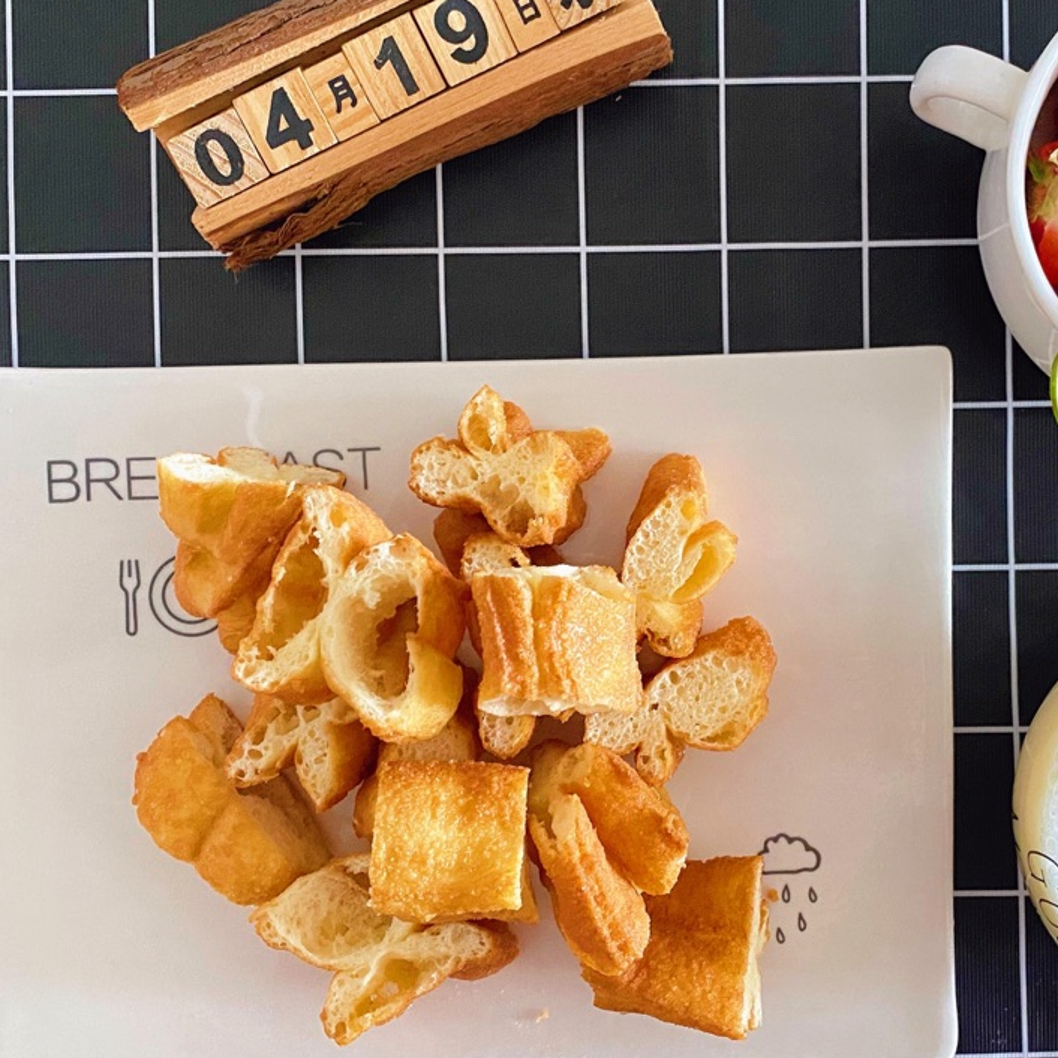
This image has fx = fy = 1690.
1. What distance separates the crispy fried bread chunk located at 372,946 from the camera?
I'd estimate 36.4 centimetres.
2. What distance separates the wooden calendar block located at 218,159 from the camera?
I'd estimate 36.5 centimetres.
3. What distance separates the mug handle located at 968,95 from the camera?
I'd estimate 33.8 centimetres.
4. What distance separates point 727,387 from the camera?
I'd estimate 38.3 centimetres.
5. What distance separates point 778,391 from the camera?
I'd estimate 38.4 centimetres.
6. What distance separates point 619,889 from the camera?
I'd estimate 34.7 centimetres.
